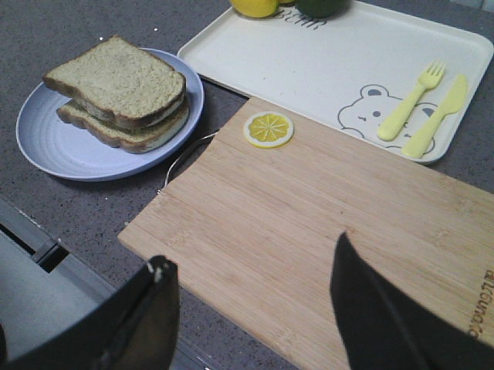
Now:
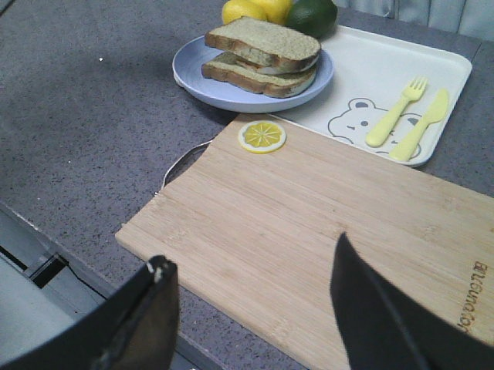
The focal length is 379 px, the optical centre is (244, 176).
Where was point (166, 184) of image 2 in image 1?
[169, 181]
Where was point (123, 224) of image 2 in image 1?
[126, 223]
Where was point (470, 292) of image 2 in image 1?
[479, 303]
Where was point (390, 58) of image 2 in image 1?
[407, 38]
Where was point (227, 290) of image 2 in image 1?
[230, 296]
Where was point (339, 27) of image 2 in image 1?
[353, 2]
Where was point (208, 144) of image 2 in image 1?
[212, 137]
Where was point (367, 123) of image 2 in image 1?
[380, 114]
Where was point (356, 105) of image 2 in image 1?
[369, 93]
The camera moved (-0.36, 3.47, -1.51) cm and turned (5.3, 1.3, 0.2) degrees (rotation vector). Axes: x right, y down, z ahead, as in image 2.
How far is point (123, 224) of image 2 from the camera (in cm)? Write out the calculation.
Same point in image 1: (126, 223)
Lens distortion: small
Without the rotation = (126, 223) rotated by (-5.3, -1.3, -0.2) degrees = (115, 260)
Shift in y = 260 - 224 = 36 px
Pixels from centre = 260 - 176 = 84 px
Depth = (focal length * move down - pixels from centre * move ahead) / shift = (379 * 3.47 - 84 * (-1.51)) / 36 = (1315.13 - (-126.84)) / 36 = 1441.97 / 36 = 40.1 cm
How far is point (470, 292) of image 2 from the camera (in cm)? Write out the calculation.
Same point in image 1: (479, 303)
Lens distortion: small
Without the rotation = (479, 303) rotated by (-5.3, -1.3, -0.2) degrees = (476, 340)
Shift in y = 340 - 292 = 48 px
Pixels from centre = 340 - 176 = 164 px
Depth = (focal length * move down - pixels from centre * move ahead) / shift = (379 * 3.47 - 164 * (-1.51)) / 48 = (1315.13 - (-247.64)) / 48 = 1562.77 / 48 = 32.6 cm
